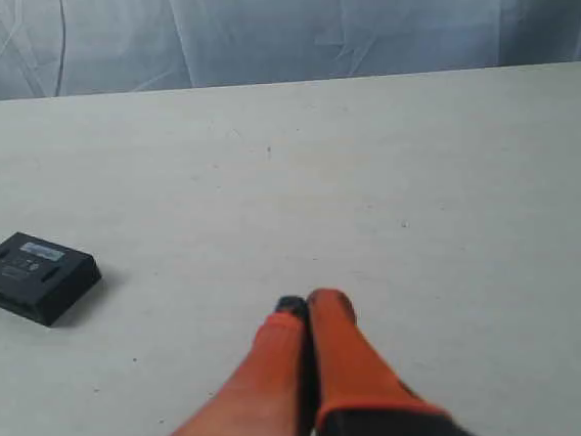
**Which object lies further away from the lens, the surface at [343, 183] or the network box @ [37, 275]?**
the surface at [343, 183]

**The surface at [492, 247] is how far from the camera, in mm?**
377 mm

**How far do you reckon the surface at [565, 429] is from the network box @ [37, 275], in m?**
0.347 m

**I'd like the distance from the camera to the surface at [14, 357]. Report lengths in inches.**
13.6 in

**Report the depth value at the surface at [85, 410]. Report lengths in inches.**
12.1 in

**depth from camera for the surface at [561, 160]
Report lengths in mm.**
457 mm

